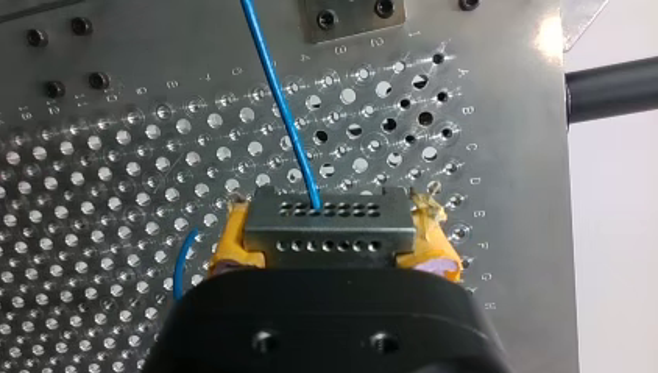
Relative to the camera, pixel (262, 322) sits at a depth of 78 mm.
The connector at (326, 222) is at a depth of 118 mm.
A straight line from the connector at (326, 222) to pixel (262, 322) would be 43 mm long.
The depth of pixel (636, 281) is 305 mm.
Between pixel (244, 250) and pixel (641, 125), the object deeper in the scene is pixel (641, 125).
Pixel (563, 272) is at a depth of 276 mm.
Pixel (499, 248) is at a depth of 277 mm.
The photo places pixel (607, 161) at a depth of 286 mm.
